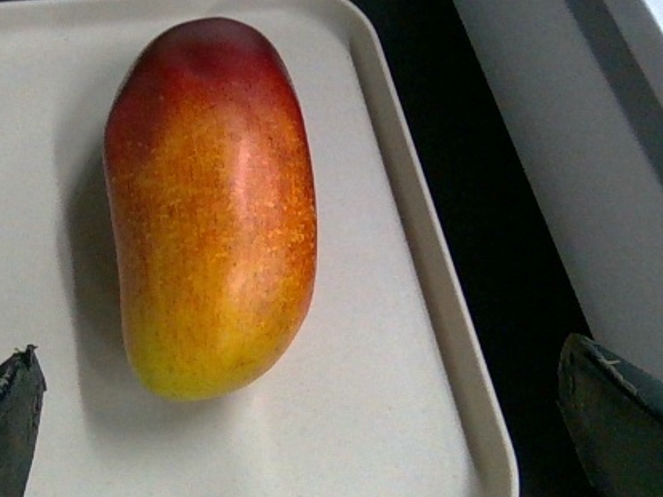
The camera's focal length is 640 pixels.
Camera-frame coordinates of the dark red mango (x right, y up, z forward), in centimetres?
(-0.8, 0.1, 16.1)
